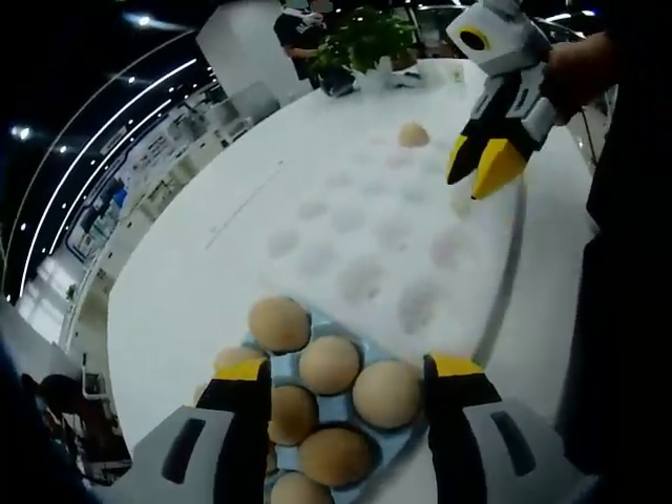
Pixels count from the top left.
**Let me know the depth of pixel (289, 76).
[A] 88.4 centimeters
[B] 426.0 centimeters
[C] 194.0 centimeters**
[C]

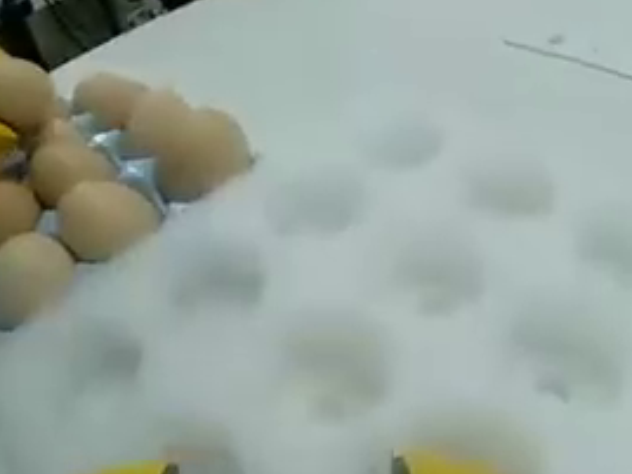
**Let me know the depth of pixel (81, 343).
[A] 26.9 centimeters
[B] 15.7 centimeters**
[B]

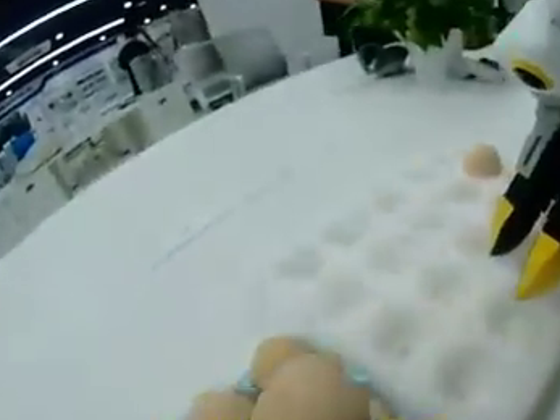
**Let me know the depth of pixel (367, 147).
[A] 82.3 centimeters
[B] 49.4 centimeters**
[B]

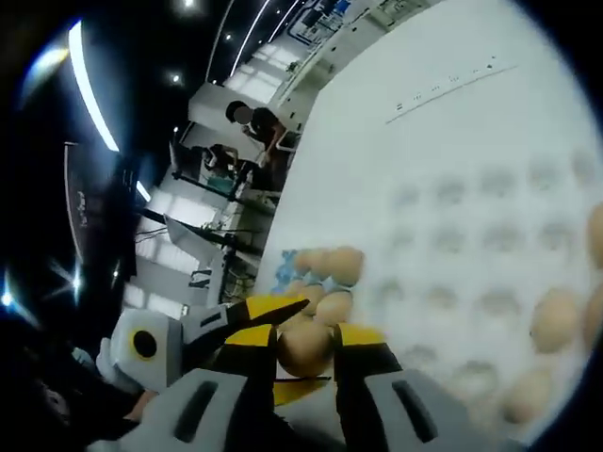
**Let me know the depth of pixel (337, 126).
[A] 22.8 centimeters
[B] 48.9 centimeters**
[B]

